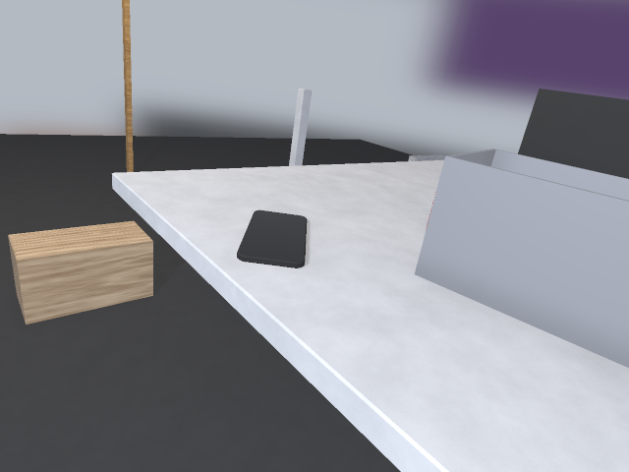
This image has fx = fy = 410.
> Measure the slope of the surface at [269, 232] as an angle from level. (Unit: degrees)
0
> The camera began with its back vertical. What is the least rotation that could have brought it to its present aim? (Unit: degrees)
22
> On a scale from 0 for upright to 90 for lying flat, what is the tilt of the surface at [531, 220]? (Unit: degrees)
0
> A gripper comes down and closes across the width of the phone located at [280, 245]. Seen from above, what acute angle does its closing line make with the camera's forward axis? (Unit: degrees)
90
